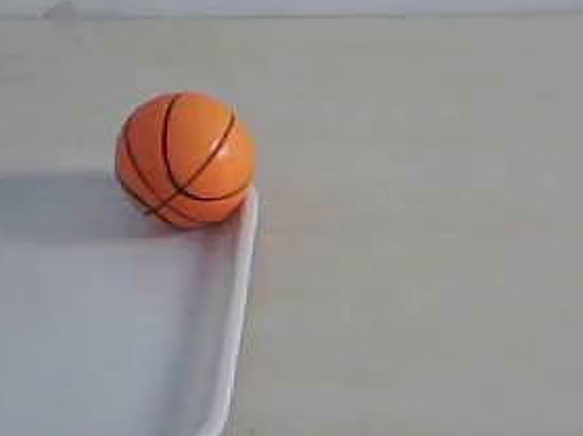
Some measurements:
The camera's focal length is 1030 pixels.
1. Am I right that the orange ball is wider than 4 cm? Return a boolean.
true
